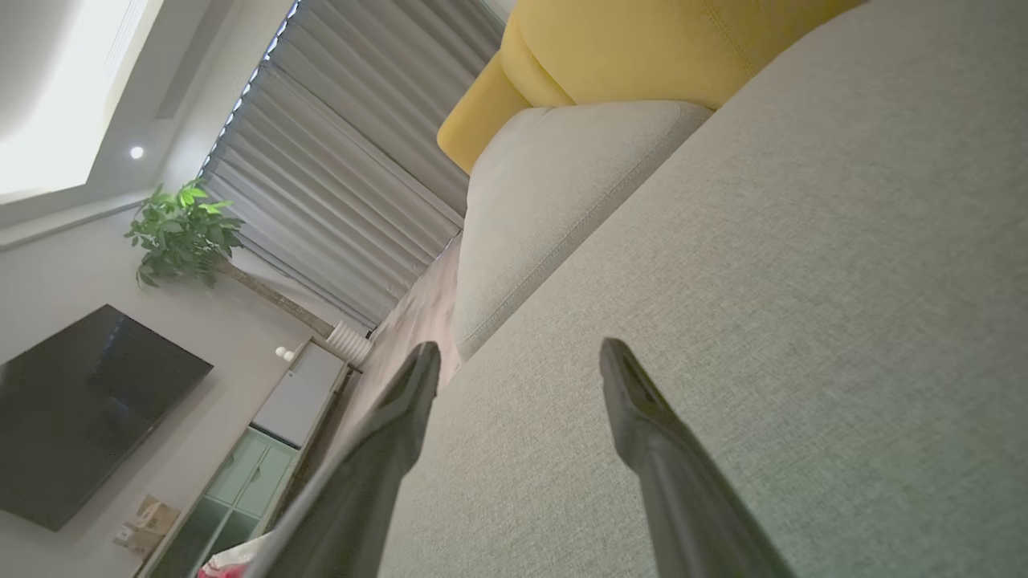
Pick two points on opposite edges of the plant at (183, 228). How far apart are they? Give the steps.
True size ≈ 69.1 cm
Edge pixels: (183, 277), (184, 184)
Size in the image = sqrt((184 - 183)^2 + (277 - 184)^2) = 93 px
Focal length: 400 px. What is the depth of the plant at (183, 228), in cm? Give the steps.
Distance = focal length * true size / size in the image = 400 * 69.1 / 93 = 297.2 cm
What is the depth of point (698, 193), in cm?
30.3
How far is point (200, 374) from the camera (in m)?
2.473
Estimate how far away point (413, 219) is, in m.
3.655
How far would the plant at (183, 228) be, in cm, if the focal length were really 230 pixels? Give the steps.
Distance = focal length * true size / size in the image = 230 * 69.1 / 93 = 170.9 cm
